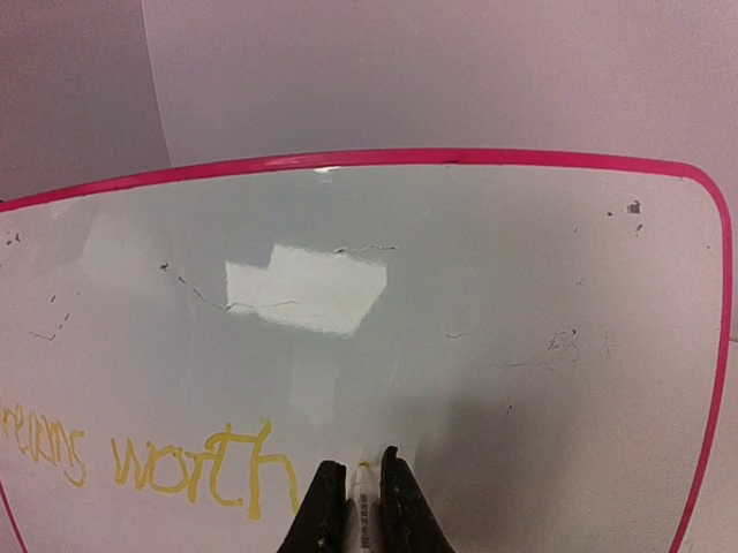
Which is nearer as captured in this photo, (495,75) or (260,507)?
(260,507)

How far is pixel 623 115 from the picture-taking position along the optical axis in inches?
14.38

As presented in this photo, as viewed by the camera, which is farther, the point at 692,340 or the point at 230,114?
the point at 230,114

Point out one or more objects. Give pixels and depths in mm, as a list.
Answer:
- yellow-tipped marker (366, 507): 76 mm

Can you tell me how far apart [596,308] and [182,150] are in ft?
2.79

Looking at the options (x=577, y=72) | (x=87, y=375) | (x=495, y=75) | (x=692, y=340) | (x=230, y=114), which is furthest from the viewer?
(x=230, y=114)

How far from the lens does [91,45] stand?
21.66 inches

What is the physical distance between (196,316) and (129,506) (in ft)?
0.38

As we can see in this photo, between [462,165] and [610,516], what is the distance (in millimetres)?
157

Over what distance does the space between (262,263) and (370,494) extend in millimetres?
98

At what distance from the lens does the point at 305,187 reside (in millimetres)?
149

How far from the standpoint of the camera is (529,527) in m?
0.13

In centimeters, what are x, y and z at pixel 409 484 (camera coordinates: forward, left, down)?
(7.9, -1.1, 4.5)

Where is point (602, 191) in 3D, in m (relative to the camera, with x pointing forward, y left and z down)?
(0.129, -0.091, -0.032)

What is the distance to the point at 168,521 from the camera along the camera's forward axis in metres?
0.15

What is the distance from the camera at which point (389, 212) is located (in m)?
0.14

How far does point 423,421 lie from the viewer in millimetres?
138

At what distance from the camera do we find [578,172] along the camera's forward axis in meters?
0.13
